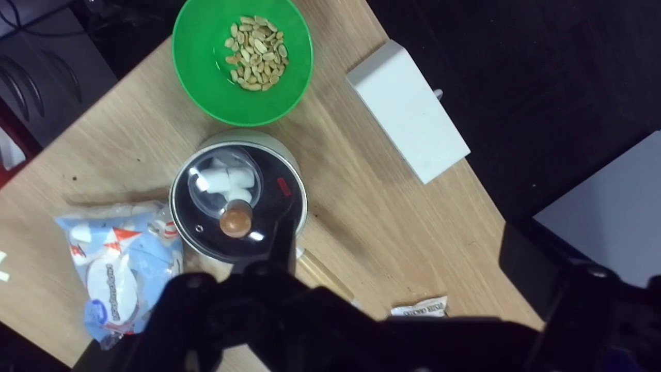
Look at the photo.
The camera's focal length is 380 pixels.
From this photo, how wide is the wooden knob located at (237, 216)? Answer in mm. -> 35 millimetres
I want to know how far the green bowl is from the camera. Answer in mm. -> 469 millimetres
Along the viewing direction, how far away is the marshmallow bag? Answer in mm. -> 483 millimetres
